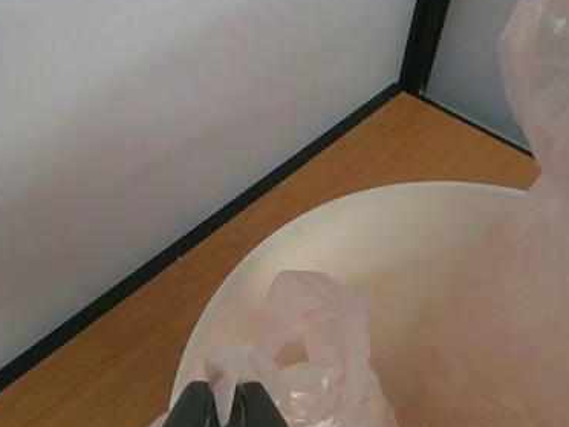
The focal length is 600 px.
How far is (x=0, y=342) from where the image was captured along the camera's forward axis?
0.50 m

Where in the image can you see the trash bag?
(331, 354)

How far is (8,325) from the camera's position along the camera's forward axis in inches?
19.34

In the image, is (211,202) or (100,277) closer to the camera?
(100,277)

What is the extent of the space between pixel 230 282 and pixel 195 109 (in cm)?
31.3

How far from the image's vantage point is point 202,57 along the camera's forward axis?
497 millimetres

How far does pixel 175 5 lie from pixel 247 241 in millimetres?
255

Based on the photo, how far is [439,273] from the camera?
304mm

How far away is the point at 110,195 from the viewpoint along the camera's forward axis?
502 millimetres

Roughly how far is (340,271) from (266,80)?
347mm

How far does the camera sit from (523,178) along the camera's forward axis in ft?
2.26

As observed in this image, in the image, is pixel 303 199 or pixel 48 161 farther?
pixel 303 199

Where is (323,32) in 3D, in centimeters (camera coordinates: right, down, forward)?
(3.9, -18.5, 61.9)

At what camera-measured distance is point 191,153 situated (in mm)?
560

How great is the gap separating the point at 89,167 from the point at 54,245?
0.249 ft

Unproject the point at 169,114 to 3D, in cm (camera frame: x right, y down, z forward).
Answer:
(-9.9, -8.5, 50.4)

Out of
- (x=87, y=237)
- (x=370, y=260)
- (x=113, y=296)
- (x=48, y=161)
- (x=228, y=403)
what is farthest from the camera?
(x=113, y=296)

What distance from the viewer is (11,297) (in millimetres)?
477
